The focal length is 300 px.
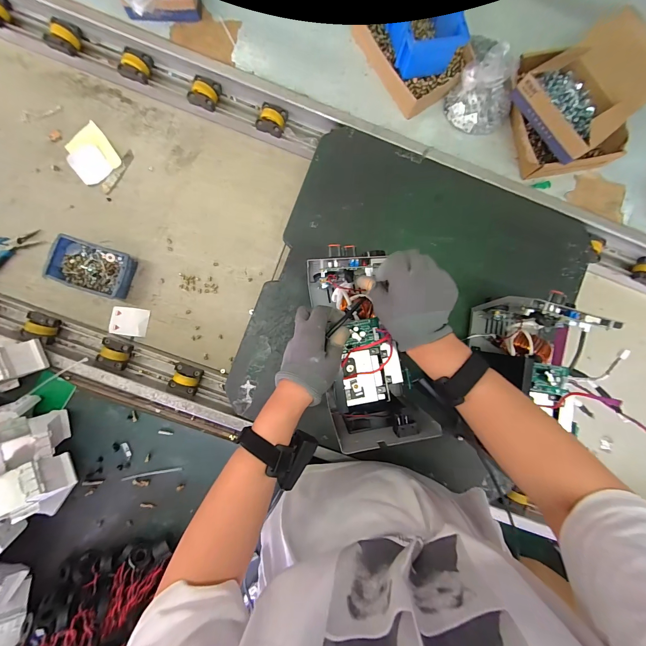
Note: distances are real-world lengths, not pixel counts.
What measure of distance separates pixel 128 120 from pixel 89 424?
632mm

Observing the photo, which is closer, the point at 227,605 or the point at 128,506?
the point at 227,605

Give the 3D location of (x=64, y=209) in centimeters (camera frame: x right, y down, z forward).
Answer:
(-54.9, -24.0, 64.5)

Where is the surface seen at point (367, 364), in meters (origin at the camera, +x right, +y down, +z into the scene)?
(0.066, 0.061, 0.445)

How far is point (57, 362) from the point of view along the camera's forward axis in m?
0.563

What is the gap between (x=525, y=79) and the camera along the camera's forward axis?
1.739 feet

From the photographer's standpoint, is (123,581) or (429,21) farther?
(429,21)

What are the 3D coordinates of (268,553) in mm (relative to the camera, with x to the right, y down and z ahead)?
(-78, 333, 439)

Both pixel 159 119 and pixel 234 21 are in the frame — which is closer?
pixel 234 21

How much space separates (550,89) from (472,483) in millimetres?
761

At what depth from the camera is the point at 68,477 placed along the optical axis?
510mm

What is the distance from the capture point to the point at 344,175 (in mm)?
585

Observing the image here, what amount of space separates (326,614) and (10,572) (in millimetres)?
609

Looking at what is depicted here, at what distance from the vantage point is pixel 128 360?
61.5cm

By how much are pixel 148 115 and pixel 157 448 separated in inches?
27.36

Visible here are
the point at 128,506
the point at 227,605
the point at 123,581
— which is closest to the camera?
the point at 227,605

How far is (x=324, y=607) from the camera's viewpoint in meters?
0.251

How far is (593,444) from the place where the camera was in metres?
0.729

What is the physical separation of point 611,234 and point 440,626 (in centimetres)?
79.2

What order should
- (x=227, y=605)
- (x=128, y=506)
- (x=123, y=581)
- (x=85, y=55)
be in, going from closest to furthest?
(x=227, y=605), (x=123, y=581), (x=128, y=506), (x=85, y=55)

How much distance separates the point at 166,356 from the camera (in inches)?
24.89

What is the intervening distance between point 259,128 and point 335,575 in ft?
2.427

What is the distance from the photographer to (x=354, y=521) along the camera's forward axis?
0.382 metres
